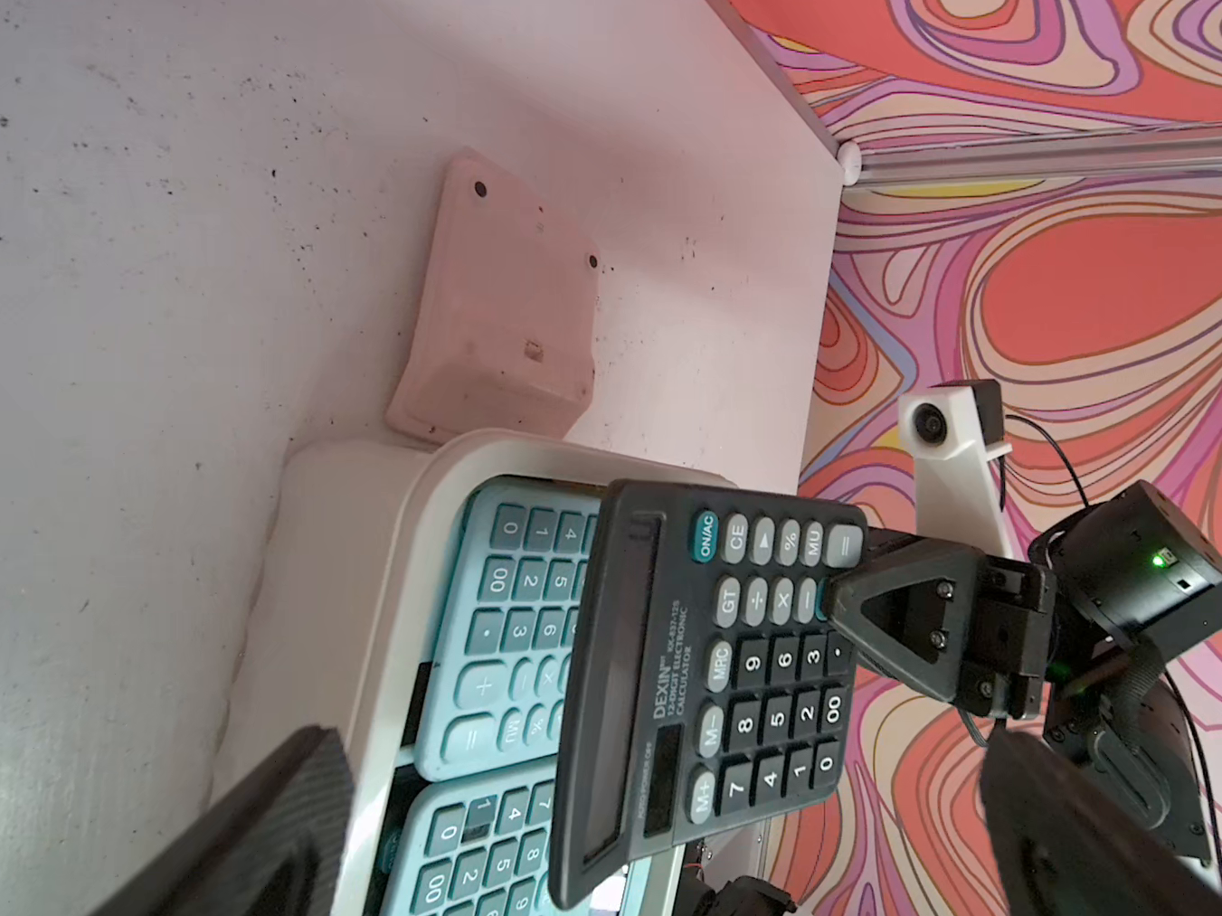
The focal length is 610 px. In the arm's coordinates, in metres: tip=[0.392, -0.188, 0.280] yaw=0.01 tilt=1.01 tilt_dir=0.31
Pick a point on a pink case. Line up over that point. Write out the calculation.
Pink case: at (497, 370)
Spot straight below the gripper: (134, 482)
Error right in the picture ≈ 0.145 m
Error up in the picture ≈ 0.028 m
Picture right, in the arm's axes = (cos(yaw), sin(yaw)) = (cos(0.01), sin(0.01)) = (1.000, 0.010)
Picture up, in the arm's axes = (-sin(yaw), cos(yaw)) = (-0.010, 1.000)
Move = error right · picture right + error up · picture up = 0.145 · (1.000, 0.010) + 0.028 · (-0.010, 1.000) = (0.145, 0.029) m
New position = tip + move = (0.392, -0.188) + (0.145, 0.029) = (0.537, -0.159) m
Distance to move = √(0.145² + 0.029²) = 0.148 m
Lined up before moving (within 0.02 m)? 0.148 ≥ 0.02, so no
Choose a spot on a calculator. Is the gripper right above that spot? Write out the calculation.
Calculator: at (708, 683)
Spot straight below the gripper: (134, 482)
Error right in the picture ≈ 0.092 m
Error up in the picture ≈ -0.059 m
Picture right, in the arm's axes = (cos(yaw), sin(yaw)) = (cos(0.01), sin(0.01)) = (1.000, 0.010)
Picture up, in the arm's axes = (-sin(yaw), cos(yaw)) = (-0.010, 1.000)
Move = error right · picture right + error up · picture up = 0.092 · (1.000, 0.010) + (-0.059) · (-0.010, 1.000) = (0.093, -0.058) m
New position = tip + move = (0.392, -0.188) + (0.093, -0.058) = (0.485, -0.246) m
Distance to move = √(0.093² + (-0.058)²) = 0.110 m
Lined up (within 0.02 m)? 0.110 ≥ 0.02, so no
